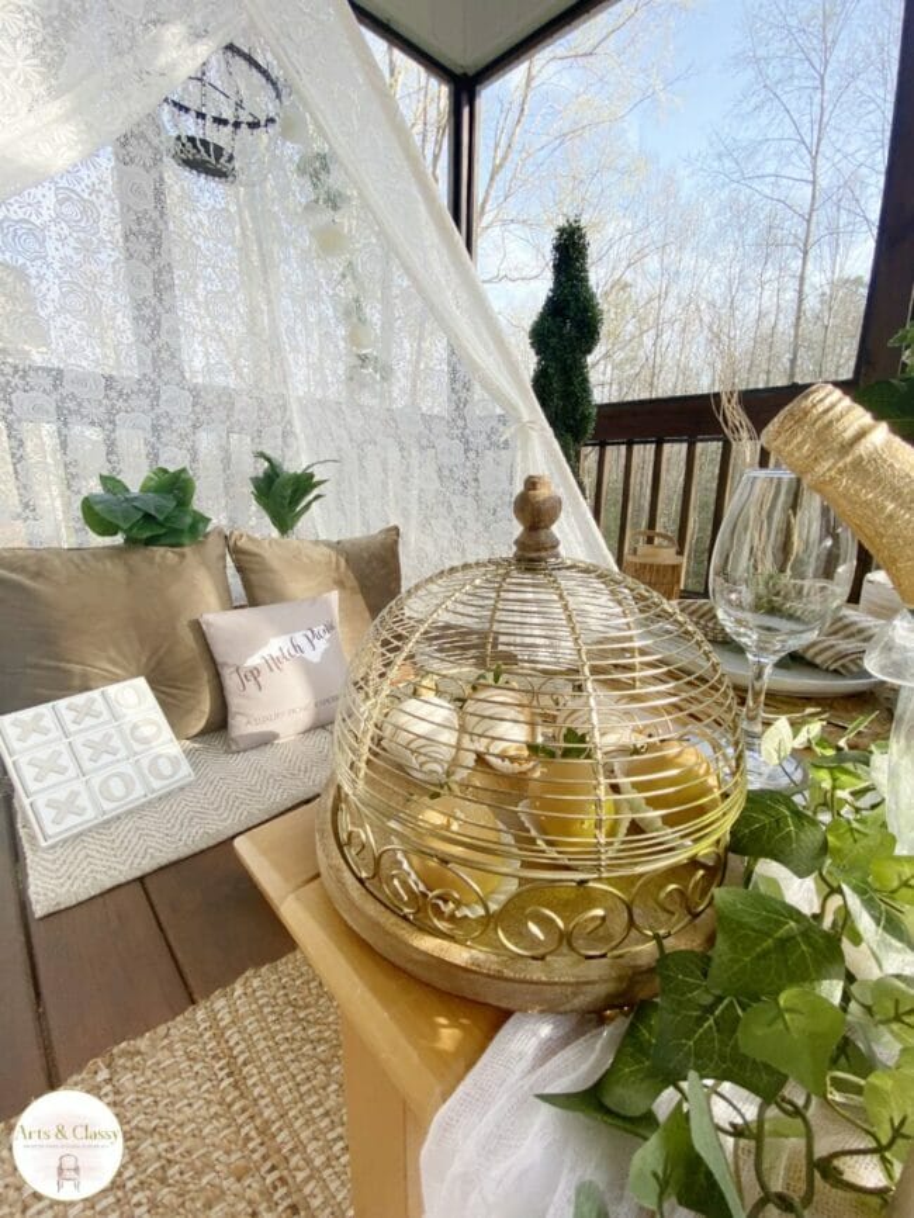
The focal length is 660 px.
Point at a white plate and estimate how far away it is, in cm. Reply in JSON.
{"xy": [792, 675], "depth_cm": 72.4}
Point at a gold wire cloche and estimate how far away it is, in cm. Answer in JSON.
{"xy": [533, 781], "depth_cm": 41.1}
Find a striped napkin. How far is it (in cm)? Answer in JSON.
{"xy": [816, 651], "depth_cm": 75.0}
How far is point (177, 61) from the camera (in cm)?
95.6
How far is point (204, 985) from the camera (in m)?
0.646
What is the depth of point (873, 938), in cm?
32.2
